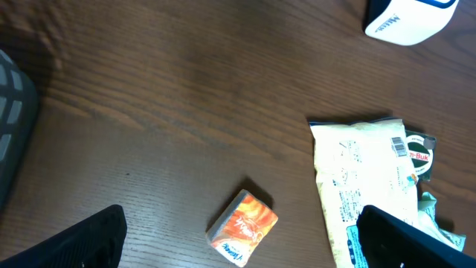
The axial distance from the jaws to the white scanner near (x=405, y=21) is 0.26 metres.
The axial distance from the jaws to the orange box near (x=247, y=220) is 0.13 metres.
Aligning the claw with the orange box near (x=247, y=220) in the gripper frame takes 0.01 metres right and 0.14 metres down.
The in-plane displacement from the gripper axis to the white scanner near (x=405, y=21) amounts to 0.21 metres right and 0.07 metres up.
